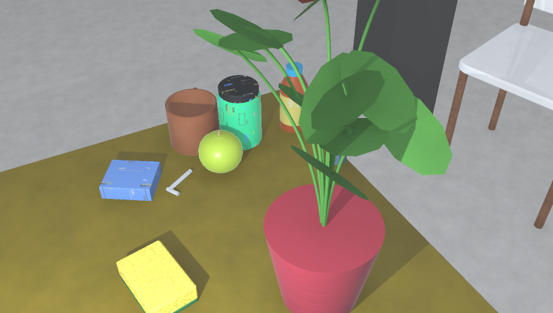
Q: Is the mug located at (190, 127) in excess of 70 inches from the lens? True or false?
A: False.
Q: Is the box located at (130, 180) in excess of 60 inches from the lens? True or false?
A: False.
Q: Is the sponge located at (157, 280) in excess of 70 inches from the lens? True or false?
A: False.
